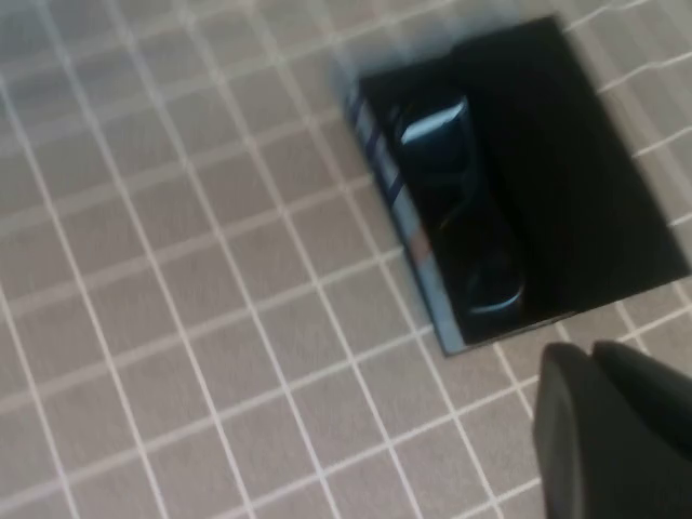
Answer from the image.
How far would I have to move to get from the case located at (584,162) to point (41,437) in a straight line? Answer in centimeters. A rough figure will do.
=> 33
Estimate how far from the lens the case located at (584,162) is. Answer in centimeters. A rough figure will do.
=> 38
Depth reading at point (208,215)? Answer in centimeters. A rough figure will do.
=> 39
